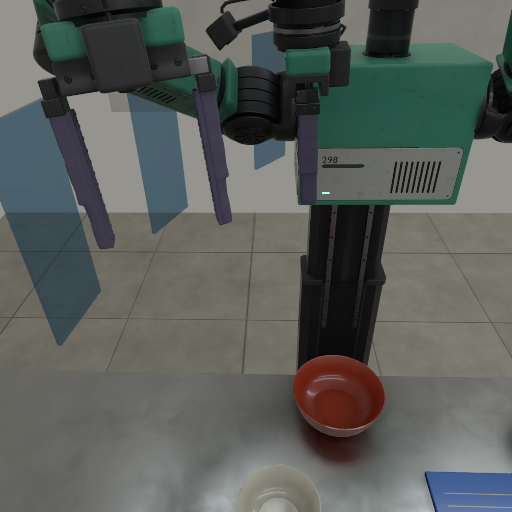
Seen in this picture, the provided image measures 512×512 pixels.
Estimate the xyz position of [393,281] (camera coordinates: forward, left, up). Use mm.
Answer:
(2396, -762, -141)

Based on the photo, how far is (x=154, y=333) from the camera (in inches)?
82.64

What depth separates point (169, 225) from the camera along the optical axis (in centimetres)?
294.3

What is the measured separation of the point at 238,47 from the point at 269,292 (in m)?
3.422

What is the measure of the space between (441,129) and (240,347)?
1.562 meters

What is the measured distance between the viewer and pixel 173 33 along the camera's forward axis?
0.864ft

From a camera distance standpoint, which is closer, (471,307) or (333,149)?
(333,149)

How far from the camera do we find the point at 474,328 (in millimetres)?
2086

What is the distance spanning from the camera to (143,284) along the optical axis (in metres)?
2.416

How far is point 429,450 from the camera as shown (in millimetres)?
683

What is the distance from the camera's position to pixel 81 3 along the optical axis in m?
0.239

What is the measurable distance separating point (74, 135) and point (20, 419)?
64.7cm

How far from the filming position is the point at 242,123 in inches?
24.33

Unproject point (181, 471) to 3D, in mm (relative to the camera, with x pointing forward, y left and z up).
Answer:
(662, 114, -330)

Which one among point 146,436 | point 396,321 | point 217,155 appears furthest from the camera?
point 396,321

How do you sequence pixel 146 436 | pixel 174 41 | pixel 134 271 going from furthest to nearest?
pixel 134 271, pixel 146 436, pixel 174 41

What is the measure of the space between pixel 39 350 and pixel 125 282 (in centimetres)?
57.7

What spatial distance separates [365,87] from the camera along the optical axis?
0.584m

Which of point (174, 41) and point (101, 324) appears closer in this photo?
point (174, 41)

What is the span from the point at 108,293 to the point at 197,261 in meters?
0.537

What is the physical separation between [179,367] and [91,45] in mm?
1808

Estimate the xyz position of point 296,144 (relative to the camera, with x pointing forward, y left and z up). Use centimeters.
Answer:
(72.9, -6.8, 18.8)

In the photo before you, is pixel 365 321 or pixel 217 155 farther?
pixel 365 321
